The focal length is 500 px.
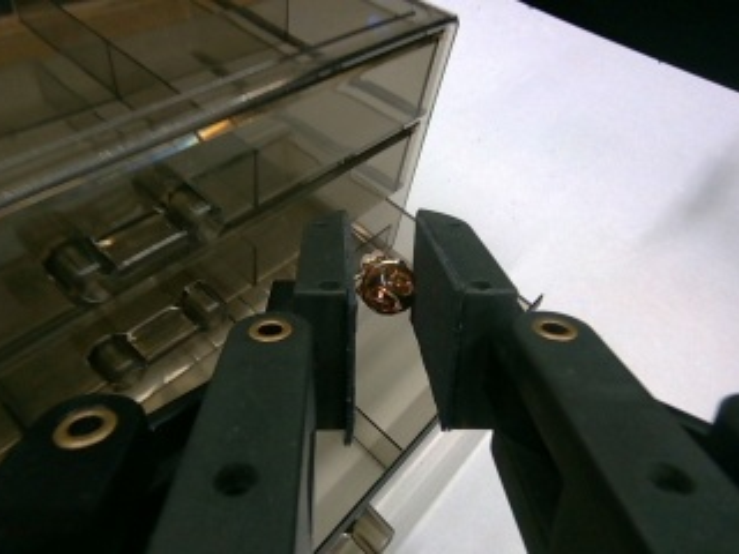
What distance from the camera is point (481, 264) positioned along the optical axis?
90 mm

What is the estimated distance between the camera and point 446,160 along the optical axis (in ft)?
0.957

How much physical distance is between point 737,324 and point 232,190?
0.794ft

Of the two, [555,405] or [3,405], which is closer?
[555,405]

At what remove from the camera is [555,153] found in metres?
0.314

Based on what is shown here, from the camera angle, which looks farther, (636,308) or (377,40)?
(636,308)

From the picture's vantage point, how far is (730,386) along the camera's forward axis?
0.708 feet

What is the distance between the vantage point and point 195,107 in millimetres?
104

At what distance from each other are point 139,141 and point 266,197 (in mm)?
45

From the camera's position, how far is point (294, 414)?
6.0cm

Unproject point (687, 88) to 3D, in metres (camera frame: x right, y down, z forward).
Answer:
(0.250, -0.149, 0.405)

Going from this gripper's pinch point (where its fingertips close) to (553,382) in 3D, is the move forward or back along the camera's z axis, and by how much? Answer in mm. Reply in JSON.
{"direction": "back", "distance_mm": 45}

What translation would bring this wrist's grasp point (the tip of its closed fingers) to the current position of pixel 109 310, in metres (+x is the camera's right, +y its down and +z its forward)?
(-0.065, 0.006, 0.001)

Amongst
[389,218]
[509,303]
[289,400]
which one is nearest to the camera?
[289,400]

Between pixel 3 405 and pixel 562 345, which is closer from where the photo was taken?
pixel 562 345

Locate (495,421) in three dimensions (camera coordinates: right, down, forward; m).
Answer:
(0.021, 0.024, 0.085)

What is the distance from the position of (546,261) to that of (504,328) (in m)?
0.178

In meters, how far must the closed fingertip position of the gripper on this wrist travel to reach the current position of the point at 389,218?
0.099

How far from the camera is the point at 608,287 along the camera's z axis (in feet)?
0.799

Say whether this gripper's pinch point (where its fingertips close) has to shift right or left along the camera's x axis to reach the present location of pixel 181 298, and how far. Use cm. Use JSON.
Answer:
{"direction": "left", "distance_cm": 5.5}

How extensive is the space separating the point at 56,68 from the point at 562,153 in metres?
0.271

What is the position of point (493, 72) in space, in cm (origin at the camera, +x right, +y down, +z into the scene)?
(9.2, -15.2, 37.6)

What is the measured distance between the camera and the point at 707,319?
0.239 m

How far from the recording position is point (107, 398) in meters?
0.064

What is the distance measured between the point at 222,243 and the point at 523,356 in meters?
0.087

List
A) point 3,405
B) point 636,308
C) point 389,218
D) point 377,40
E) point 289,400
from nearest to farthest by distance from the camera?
point 289,400, point 3,405, point 377,40, point 389,218, point 636,308

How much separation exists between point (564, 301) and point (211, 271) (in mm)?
165
